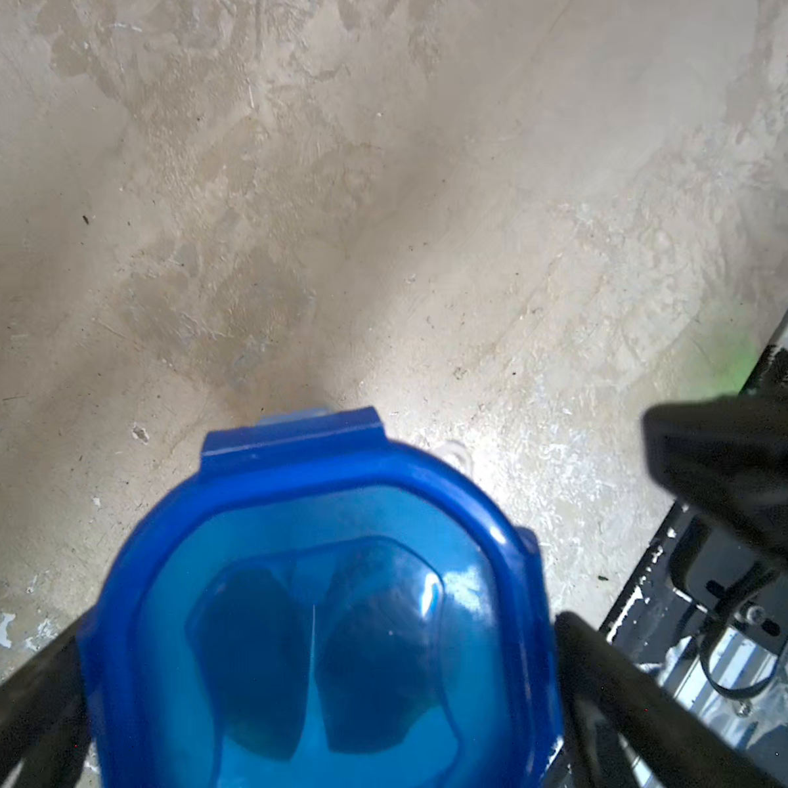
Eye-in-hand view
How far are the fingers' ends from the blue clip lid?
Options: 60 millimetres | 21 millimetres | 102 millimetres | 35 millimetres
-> 21 millimetres
